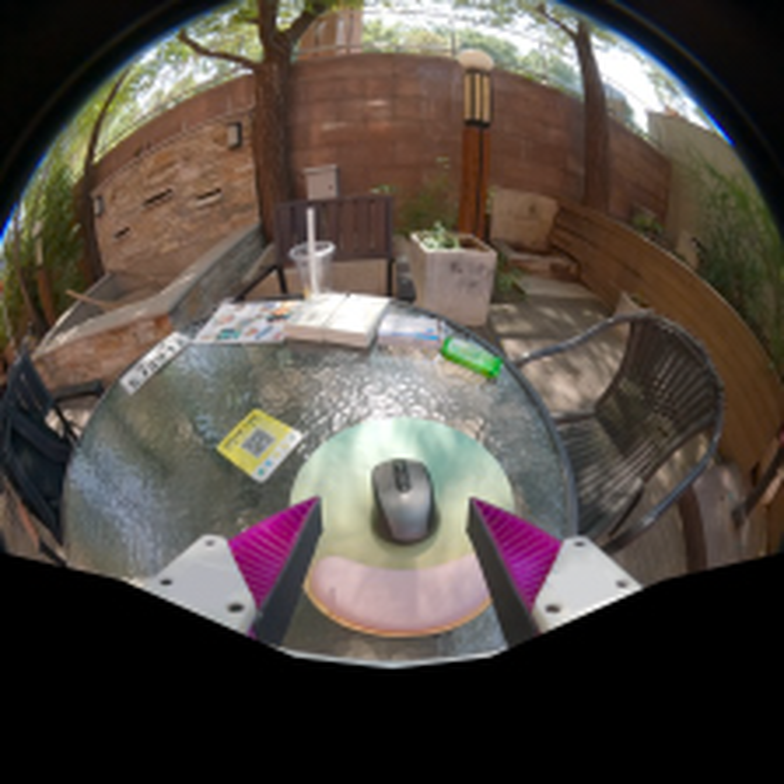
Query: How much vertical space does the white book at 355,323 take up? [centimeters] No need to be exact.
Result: 3
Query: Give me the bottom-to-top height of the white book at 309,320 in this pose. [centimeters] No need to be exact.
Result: 3
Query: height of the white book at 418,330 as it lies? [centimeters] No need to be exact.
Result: 2
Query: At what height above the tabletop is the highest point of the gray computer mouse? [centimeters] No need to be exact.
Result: 4
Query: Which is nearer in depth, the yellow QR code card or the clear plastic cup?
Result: yellow QR code card
